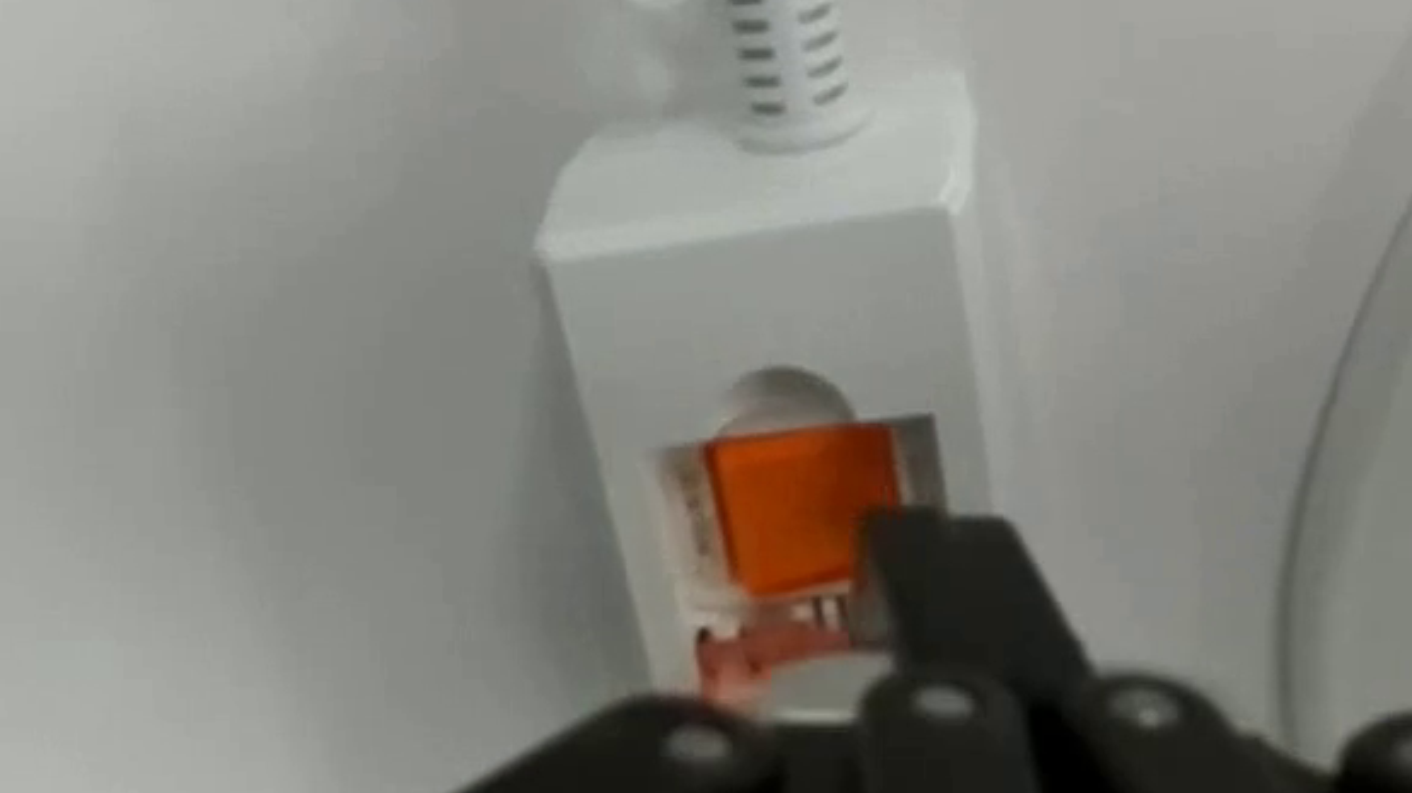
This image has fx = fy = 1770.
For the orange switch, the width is 20 millimeters.
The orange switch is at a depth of 200 millimeters.
